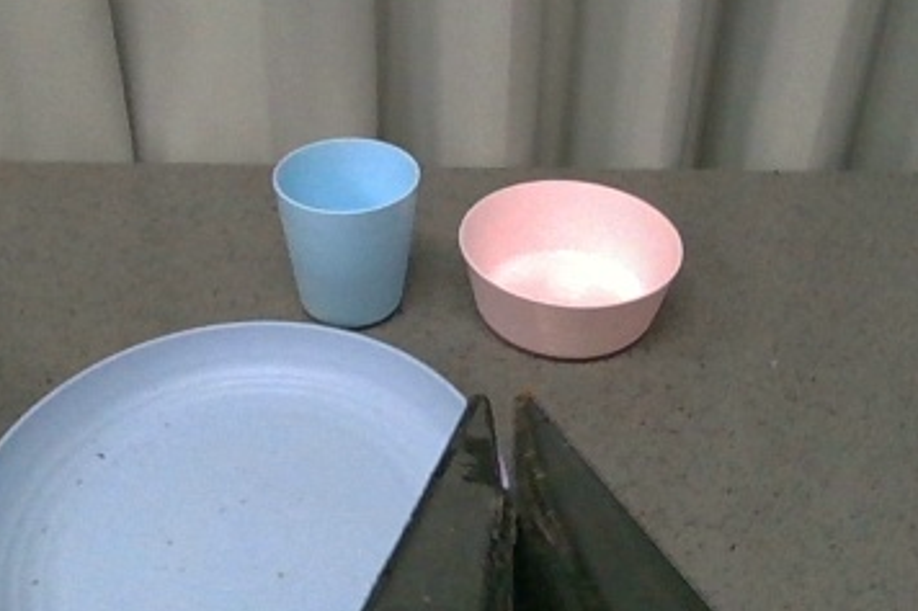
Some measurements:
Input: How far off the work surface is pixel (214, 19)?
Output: 10.9cm
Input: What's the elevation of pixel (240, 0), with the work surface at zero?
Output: 12.4cm
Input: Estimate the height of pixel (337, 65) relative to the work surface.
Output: 7.7cm
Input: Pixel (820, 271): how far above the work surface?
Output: 0.0cm
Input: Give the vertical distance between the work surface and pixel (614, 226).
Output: 3.1cm
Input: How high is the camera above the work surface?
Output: 35.1cm
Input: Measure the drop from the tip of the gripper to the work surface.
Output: 28.1cm
